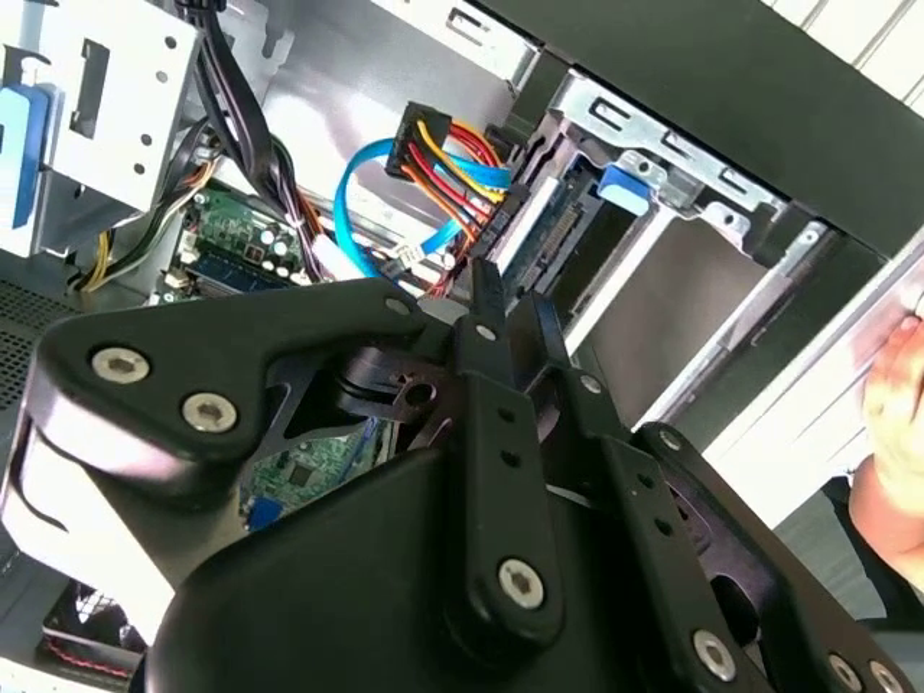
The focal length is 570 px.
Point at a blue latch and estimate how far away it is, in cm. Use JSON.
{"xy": [23, 104], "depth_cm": 16.1}
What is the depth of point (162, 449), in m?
0.063
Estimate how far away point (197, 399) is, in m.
0.070
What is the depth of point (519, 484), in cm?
7.9
